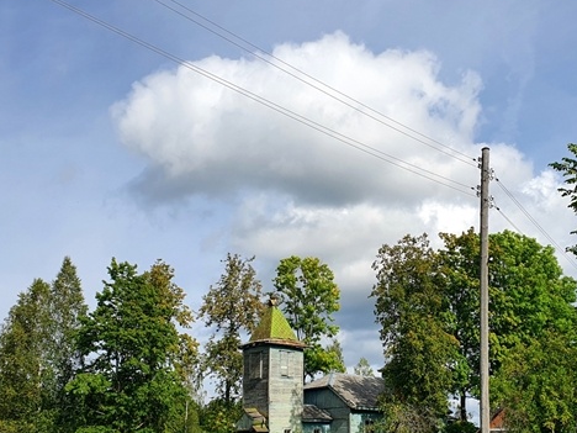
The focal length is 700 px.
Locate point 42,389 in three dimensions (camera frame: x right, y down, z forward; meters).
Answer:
(-16.46, 11.61, 46.98)

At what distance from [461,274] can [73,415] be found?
24504 mm

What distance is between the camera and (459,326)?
42.8m

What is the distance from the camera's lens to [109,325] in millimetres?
38014

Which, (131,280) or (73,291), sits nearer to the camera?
(131,280)

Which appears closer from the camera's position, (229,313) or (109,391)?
(109,391)

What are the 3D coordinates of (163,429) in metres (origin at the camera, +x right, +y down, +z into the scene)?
(-7.01, 11.98, 38.75)

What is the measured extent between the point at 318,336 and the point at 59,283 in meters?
19.8

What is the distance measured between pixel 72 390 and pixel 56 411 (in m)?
8.51

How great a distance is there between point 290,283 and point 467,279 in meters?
13.9

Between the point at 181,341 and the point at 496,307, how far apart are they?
20.1m

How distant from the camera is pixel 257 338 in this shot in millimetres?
41794

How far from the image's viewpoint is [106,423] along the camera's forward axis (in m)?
37.4

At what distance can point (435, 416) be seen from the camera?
127 ft

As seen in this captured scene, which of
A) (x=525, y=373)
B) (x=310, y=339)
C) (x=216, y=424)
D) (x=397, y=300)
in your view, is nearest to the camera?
(x=216, y=424)

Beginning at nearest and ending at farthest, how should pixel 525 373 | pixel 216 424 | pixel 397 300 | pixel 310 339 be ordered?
pixel 216 424 < pixel 525 373 < pixel 397 300 < pixel 310 339

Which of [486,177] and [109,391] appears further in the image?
[109,391]

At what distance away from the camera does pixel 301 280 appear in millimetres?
51663

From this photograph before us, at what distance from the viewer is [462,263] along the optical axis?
145 feet

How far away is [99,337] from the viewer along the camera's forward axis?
38092 mm

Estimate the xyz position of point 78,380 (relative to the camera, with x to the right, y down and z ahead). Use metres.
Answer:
(-11.07, 8.68, 36.89)

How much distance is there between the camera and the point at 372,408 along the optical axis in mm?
45927

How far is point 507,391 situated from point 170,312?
2134 centimetres
